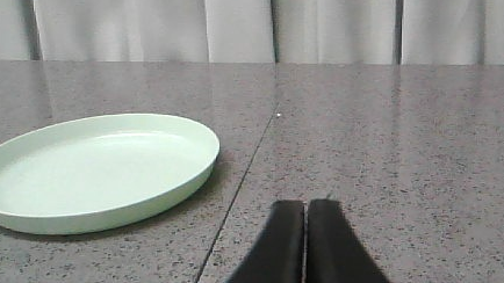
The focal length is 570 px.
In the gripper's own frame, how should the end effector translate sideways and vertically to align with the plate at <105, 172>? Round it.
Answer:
6in to the left and 6in down
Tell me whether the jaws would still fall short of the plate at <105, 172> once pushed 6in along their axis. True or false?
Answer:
true
